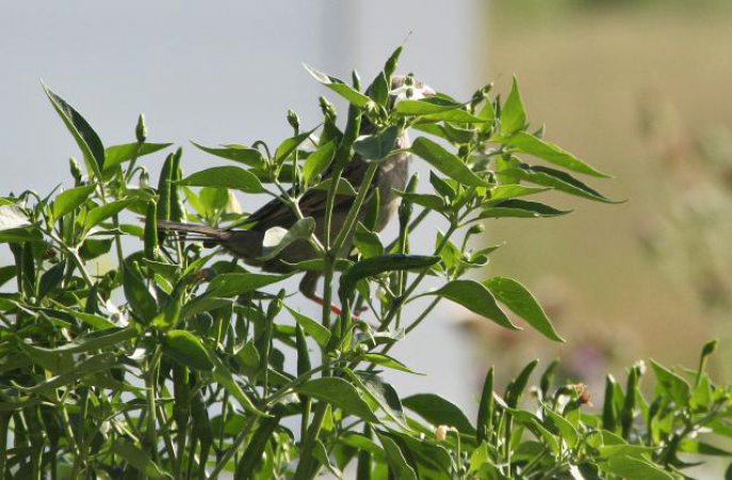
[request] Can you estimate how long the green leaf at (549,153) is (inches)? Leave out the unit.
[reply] 2.1
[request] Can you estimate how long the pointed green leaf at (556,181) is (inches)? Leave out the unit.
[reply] 2.1
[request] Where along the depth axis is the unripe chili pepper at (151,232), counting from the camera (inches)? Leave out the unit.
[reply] 32.1
